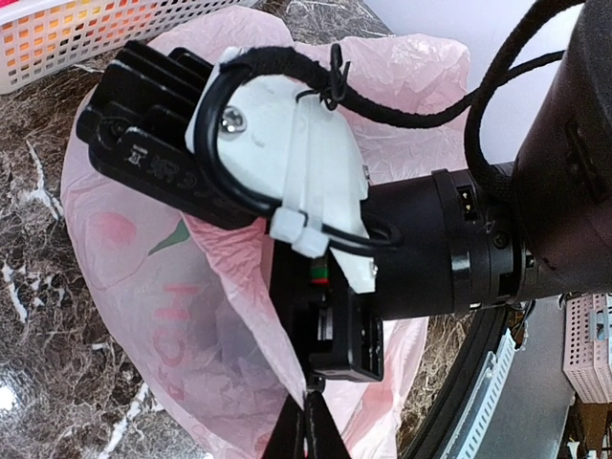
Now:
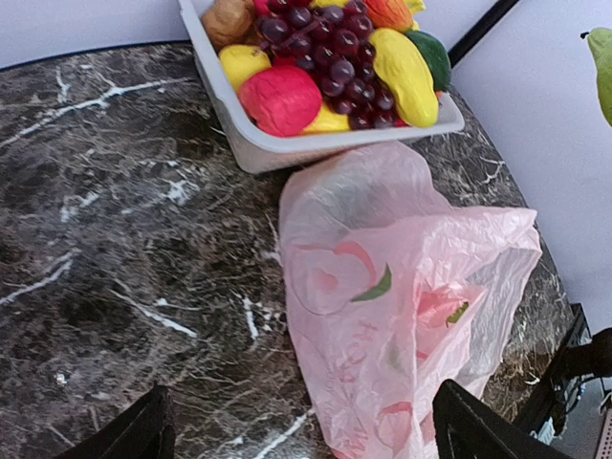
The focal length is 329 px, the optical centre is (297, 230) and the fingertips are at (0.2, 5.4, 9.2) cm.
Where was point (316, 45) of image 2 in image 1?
out of view
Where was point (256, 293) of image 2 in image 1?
[17, 254]
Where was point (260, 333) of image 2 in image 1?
[30, 312]
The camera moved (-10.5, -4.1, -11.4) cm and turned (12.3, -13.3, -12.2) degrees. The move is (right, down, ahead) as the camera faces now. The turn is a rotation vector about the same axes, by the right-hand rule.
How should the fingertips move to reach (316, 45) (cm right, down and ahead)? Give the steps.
Same point in image 1: out of view, so can't triangulate
Estimated depth: about 23.1 cm
Right of the camera: about 1.4 cm
Down from the camera: about -14.6 cm
Offset = (right, down, depth) - fingertips = (1.4, -14.6, 23.1) - (0.2, 5.4, 9.2) = (1.2, -20.0, 13.9) cm
Would the fingertips close on that exact spot? no
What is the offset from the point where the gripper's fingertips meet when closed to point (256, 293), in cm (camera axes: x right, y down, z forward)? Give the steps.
Same point in image 1: (17, 254)
Lens distortion: too large to triangulate
Estimated depth: about 30.5 cm
Right of the camera = (x - centre x) * depth / focal length = (256 - 297) * 30.5 / 329 = -3.8 cm
Down from the camera = (y - centre y) * depth / focal length = (293 - 230) * 30.5 / 329 = 5.8 cm
Offset = (right, down, depth) - fingertips = (-3.8, 5.8, 30.5) - (0.2, 5.4, 9.2) = (-4.0, 0.4, 21.3) cm
Would the fingertips close on that exact spot? no
